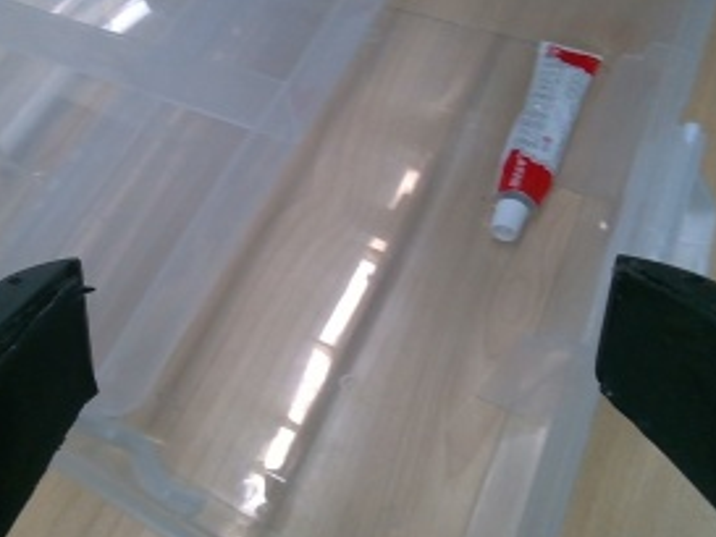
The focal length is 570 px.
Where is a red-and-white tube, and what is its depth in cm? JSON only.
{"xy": [567, 66], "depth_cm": 31.4}
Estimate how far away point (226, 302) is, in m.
0.298
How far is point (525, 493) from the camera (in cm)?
24.0
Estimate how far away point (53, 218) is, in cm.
33.7
